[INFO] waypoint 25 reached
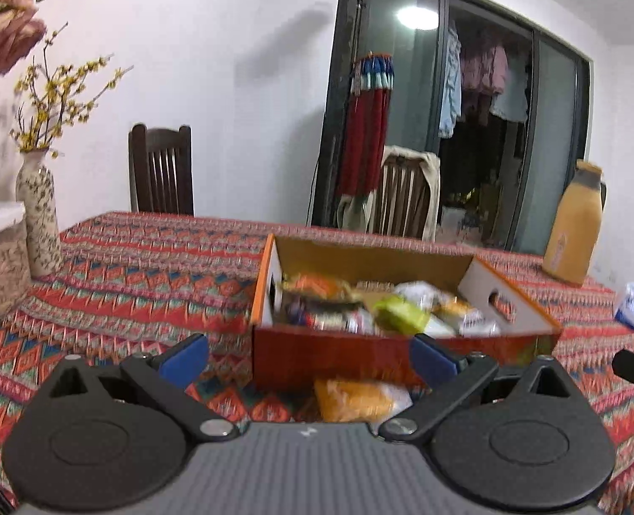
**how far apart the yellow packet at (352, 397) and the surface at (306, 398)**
2.0in.

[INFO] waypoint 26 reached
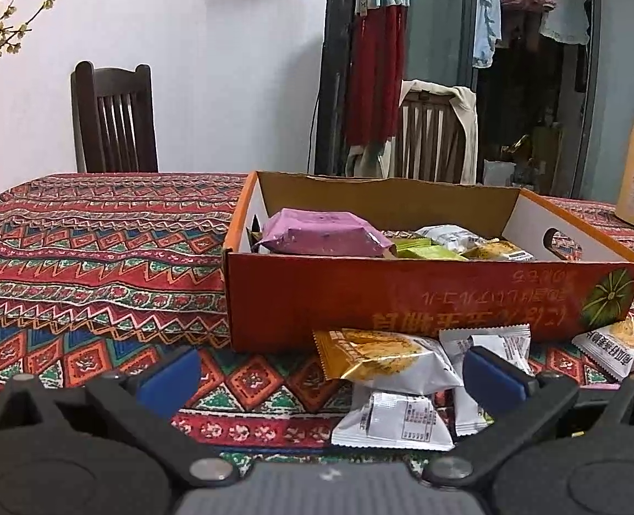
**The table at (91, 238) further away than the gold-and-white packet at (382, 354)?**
Yes.

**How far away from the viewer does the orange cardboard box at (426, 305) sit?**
9.9in.

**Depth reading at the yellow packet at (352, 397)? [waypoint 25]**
8.6in.

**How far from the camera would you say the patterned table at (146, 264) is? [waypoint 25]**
17.5in.

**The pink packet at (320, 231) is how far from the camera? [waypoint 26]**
10.3in.

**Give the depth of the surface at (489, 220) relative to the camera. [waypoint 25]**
139.1in.

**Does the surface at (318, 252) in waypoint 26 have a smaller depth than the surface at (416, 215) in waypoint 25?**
Yes.

